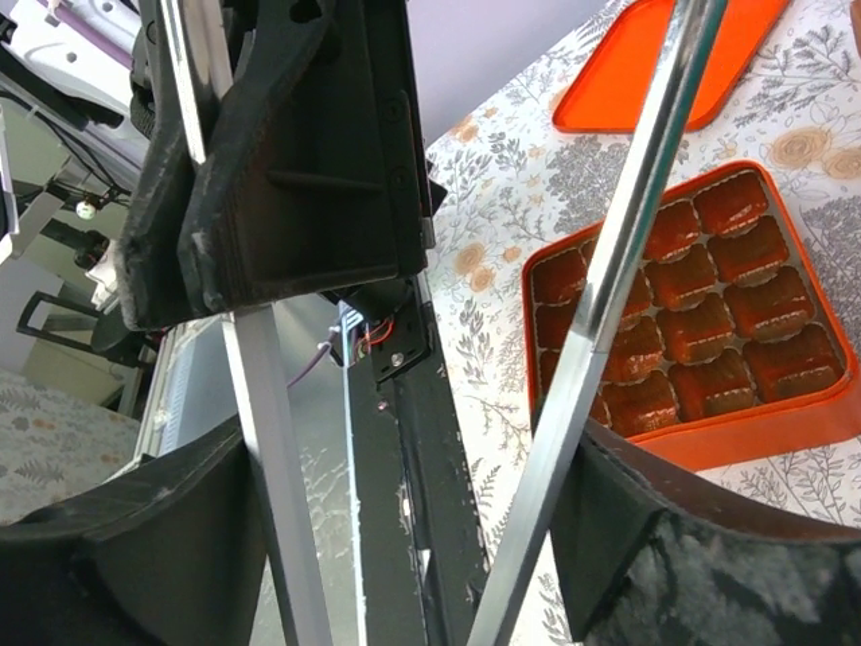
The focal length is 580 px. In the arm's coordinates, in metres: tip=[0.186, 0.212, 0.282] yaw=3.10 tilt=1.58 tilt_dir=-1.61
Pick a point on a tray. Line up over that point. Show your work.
Tray: at (731, 386)
Where the gripper would land: (732, 620)
Gap right in the picture ≈ 0.047 m
Gap up in the picture ≈ 0.117 m
Picture right, in the arm's axes = (cos(yaw), sin(yaw)) = (cos(3.10), sin(3.10)) = (-0.999, 0.042)
Picture up, in the arm's axes = (-sin(yaw), cos(yaw)) = (-0.042, -0.999)
Move = gap right · picture right + gap up · picture up = 0.047 · (-0.999, 0.042) + 0.117 · (-0.042, -0.999) = (-0.052, -0.115) m
Goal = tip + move = (0.186, 0.212) + (-0.052, -0.115) = (0.134, 0.097) m
Distance to move = √((-0.052)² + (-0.115)²) = 0.126 m
Already lined up (within 0.02 m)? 0.126 ≥ 0.02, so no
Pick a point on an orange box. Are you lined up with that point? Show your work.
Orange box: at (822, 413)
Where the gripper would land: (732, 620)
Gap right in the picture ≈ 0.083 m
Gap up in the picture ≈ 0.078 m
Picture right, in the arm's axes = (cos(yaw), sin(yaw)) = (cos(3.10), sin(3.10)) = (-0.999, 0.042)
Picture up, in the arm's axes = (-sin(yaw), cos(yaw)) = (-0.042, -0.999)
Move = gap right · picture right + gap up · picture up = 0.083 · (-0.999, 0.042) + 0.078 · (-0.042, -0.999) = (-0.086, -0.074) m
Goal = tip + move = (0.186, 0.212) + (-0.086, -0.074) = (0.100, 0.138) m
Distance to move = √((-0.086)² + (-0.074)²) = 0.113 m
Lined up (within 0.02 m)? 0.113 ≥ 0.02, so no
